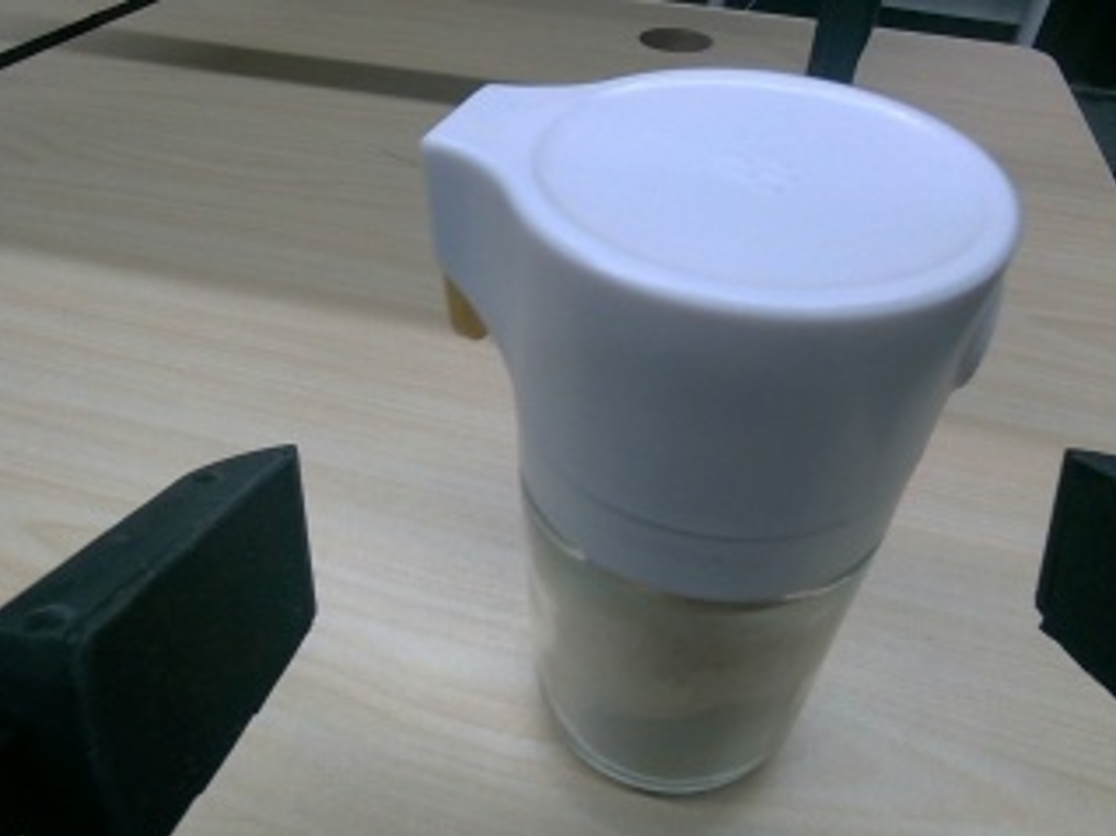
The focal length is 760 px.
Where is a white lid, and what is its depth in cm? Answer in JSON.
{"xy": [725, 236], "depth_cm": 8.0}
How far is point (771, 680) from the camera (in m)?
0.125
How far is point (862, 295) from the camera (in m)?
0.073
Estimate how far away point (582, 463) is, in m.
0.095
